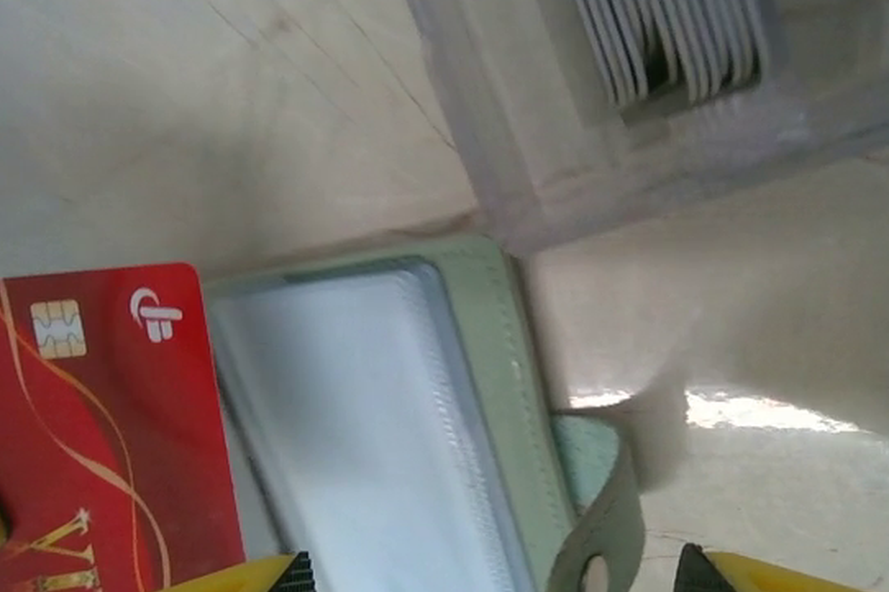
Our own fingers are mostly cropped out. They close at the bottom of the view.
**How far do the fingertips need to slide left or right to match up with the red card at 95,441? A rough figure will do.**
left by 3 in

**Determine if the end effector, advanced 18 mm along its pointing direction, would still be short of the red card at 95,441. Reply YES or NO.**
YES

